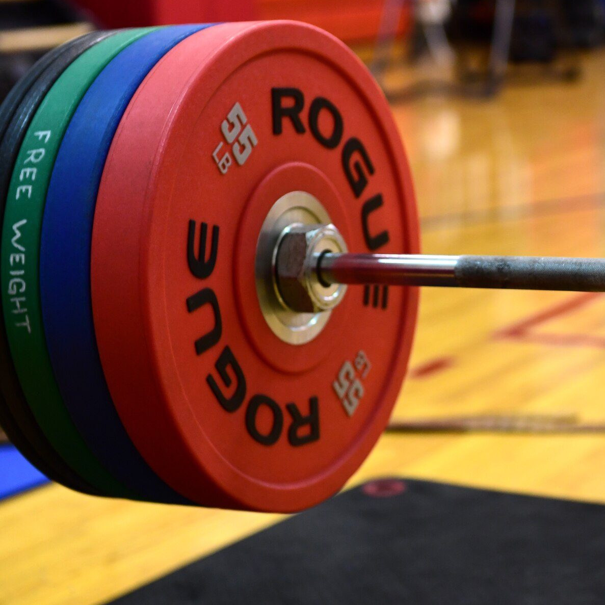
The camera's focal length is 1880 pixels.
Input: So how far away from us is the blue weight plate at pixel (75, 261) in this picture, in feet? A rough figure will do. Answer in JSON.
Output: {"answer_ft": 5}
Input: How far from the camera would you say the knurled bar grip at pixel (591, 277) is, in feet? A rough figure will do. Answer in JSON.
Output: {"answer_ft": 6}
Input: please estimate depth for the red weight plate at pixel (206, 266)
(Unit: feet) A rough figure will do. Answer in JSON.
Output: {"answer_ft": 6}
